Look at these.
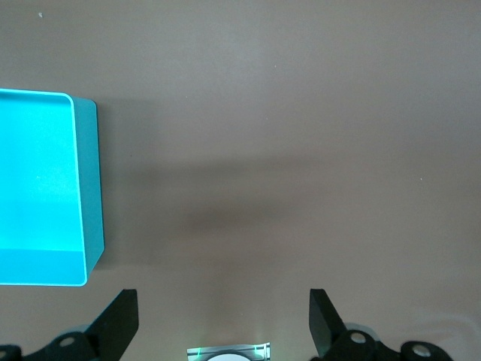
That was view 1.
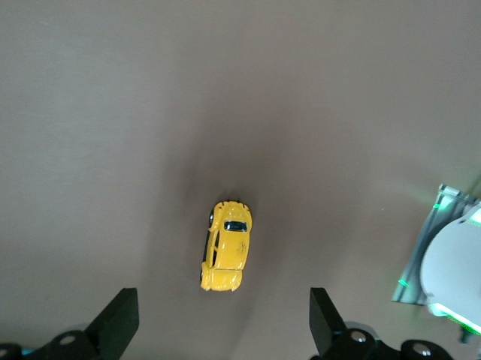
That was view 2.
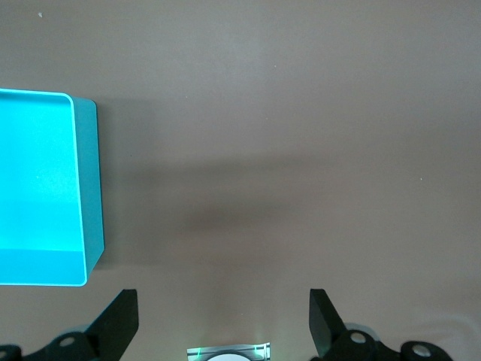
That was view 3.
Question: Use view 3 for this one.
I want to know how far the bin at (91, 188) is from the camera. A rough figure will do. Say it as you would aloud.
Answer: fifty centimetres

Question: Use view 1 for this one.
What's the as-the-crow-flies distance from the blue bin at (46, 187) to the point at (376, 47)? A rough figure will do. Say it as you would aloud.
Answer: sixty-five centimetres

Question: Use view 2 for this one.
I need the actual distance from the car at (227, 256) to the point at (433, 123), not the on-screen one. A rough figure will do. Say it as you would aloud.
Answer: thirty-four centimetres

